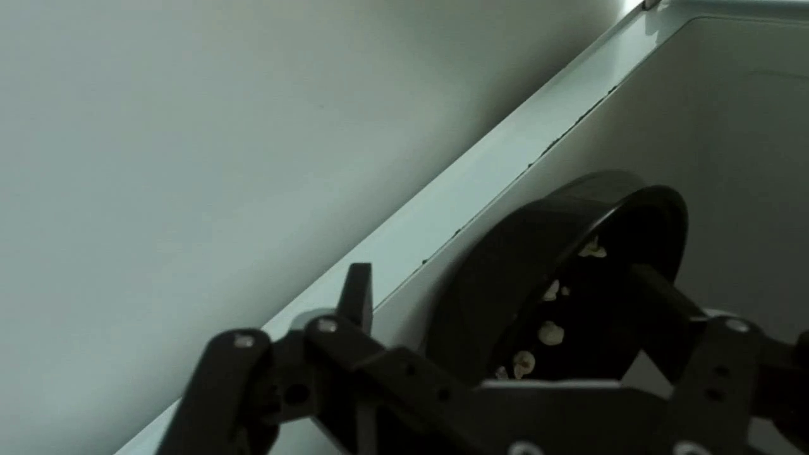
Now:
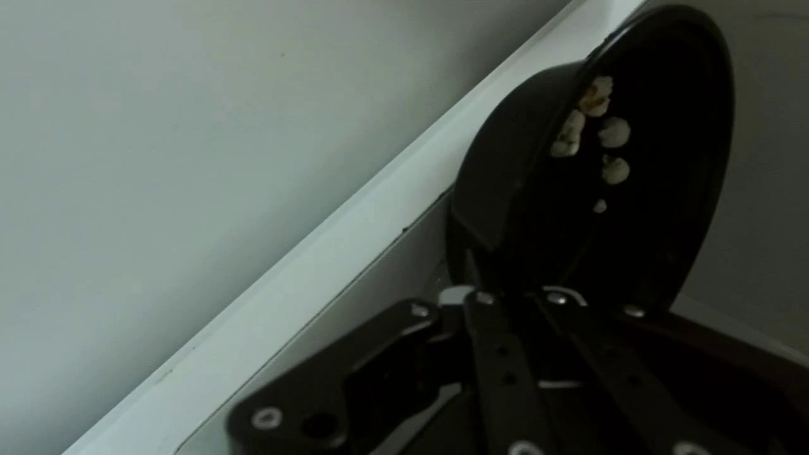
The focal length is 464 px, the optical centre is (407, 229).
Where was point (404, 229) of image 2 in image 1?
[424, 260]
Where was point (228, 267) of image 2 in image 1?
[260, 291]
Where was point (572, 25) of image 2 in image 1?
[578, 76]
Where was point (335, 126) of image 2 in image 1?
[361, 166]
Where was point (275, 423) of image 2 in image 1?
on the gripper
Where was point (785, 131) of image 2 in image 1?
[779, 175]
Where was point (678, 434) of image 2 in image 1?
on the gripper
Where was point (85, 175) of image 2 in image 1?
[147, 211]
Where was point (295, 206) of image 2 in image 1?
[322, 237]
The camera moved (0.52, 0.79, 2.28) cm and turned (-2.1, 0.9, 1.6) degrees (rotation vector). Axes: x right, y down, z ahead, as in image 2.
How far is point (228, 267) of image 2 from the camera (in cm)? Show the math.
Same point in image 1: (260, 291)
Lens distortion: small
With the camera's turn undone = (260, 291) rotated by (2.1, -0.9, -1.6) degrees = (254, 278)
Parallax in x = 254 − 228 = 26 px
Pixels from centre = 254 − 407 = -153 px
Depth = (focal length × move right − pixels from centre × move ahead) / parallax = (464 × 0.52 − (-153) × 2.28) / 26 = (241.28 − (-348.84)) / 26 = 590.12 / 26 = 22.7 cm
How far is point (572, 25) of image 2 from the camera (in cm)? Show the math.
Same point in image 1: (578, 76)
Lens distortion: small
With the camera's turn undone = (578, 76) rotated by (2.1, -0.9, -1.6) degrees = (567, 53)
Parallax in y = 53 − 25 = 28 px
Pixels from centre = 53 − 229 = -176 px
Depth = (focal length × move down − pixels from centre × move ahead) / parallax = (464 × 0.79 − (-176) × 2.28) / 28 = (366.56 − (-401.28)) / 28 = 767.84 / 28 = 27.4 cm
